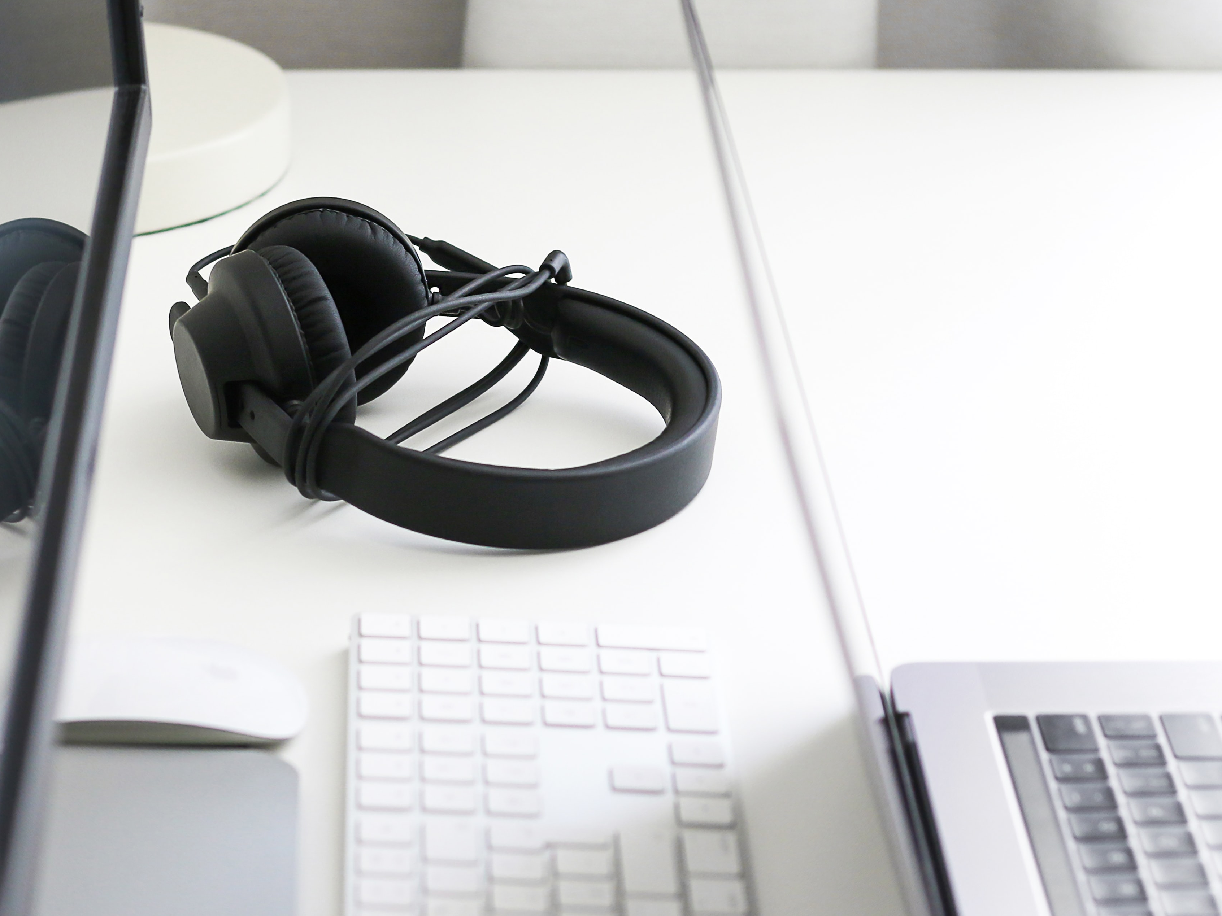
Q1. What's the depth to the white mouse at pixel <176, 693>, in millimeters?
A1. 596

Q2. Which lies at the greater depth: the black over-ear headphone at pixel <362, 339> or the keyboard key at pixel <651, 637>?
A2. black over-ear headphone

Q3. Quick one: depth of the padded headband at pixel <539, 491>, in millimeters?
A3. 652

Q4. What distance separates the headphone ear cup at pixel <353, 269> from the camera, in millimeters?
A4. 727

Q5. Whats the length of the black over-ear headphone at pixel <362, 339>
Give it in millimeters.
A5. 191

